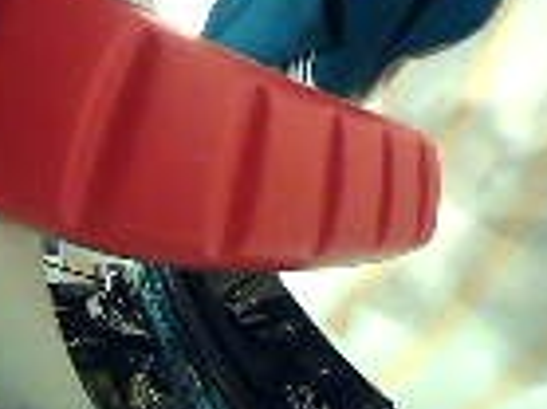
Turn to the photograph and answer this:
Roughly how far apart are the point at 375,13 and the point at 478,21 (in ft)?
0.25

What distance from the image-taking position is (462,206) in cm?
18.4

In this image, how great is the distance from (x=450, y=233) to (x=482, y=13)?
156mm

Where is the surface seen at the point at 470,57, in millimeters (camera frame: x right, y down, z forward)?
(134, -88, 158)

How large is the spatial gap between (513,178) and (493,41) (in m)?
0.09

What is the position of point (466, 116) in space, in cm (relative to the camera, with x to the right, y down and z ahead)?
(12.7, -4.7, 17.0)

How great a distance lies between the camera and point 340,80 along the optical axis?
197 mm

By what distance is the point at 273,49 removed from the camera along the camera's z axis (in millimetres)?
174

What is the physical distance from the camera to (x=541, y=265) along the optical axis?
14.9 centimetres

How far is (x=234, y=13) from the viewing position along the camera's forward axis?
209 millimetres

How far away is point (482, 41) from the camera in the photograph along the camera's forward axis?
149 millimetres

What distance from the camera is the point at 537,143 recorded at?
0.451 ft

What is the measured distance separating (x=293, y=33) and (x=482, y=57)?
13.2 centimetres

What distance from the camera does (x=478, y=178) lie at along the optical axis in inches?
6.76

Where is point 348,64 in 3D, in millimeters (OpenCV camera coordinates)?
(49, -91, 184)

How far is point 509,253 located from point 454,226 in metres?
0.04

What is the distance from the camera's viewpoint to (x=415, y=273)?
8.52 inches
